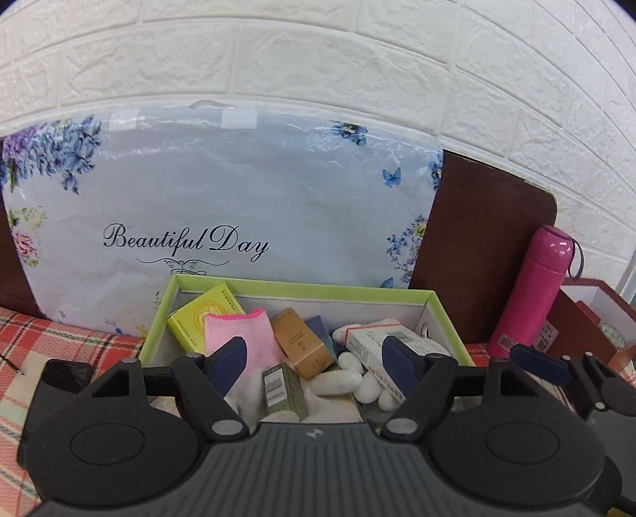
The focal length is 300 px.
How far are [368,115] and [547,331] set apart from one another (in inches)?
16.07

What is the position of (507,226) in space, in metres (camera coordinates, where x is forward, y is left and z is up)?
(0.296, -0.231, 0.052)

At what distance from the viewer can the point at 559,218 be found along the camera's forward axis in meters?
0.33

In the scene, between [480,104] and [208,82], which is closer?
[208,82]

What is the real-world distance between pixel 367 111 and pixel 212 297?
222mm

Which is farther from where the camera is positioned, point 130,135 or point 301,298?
point 301,298

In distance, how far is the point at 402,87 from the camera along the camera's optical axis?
0.753 ft

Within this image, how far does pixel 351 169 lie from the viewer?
0.25 meters

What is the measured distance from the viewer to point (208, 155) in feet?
0.73

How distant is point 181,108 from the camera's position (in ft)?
0.68

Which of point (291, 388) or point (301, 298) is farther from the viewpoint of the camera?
point (301, 298)

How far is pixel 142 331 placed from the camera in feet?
1.03

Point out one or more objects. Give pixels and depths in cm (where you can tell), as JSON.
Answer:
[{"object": "light-green box", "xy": [302, 287], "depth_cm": 29.3}, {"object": "tan carton", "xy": [303, 344], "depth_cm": 25.0}, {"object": "dark red box", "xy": [588, 318]}, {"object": "pink cloth", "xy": [239, 332]}, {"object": "white medicine box", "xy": [365, 346], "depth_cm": 24.2}, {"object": "yellow box", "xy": [203, 311], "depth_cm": 24.7}]

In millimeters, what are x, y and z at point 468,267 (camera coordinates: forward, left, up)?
(318, -183, 2)

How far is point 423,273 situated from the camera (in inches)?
12.39

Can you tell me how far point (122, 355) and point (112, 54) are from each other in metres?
0.32

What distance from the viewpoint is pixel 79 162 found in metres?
0.20

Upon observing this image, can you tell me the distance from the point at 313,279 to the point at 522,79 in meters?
0.34
